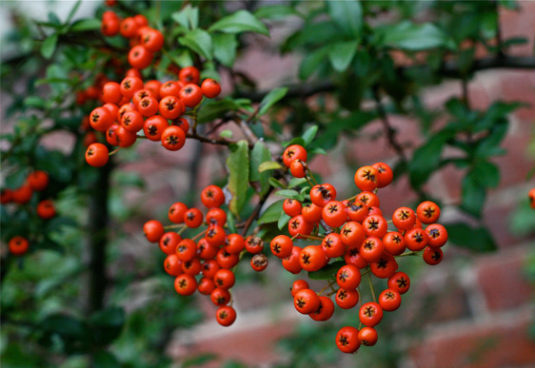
### i need the depth for the red brick at [504, 280]
Give it in mm. Roughly is fine. Say it as you would aloud.
Eight hundred fifty-nine millimetres

### Find the distance between the spot at [489, 276] and the camera. Give it in mm. Roughly is fine. Say it as you would aloud.
Eight hundred sixty-four millimetres

### Which of the spot at [9, 198] and the spot at [243, 169] is the camera farther from?
The spot at [9, 198]

### i need the depth for the spot at [531, 95]
Give it in mm. Roughly is fine. Say it as you would aloud.
Eight hundred forty-seven millimetres

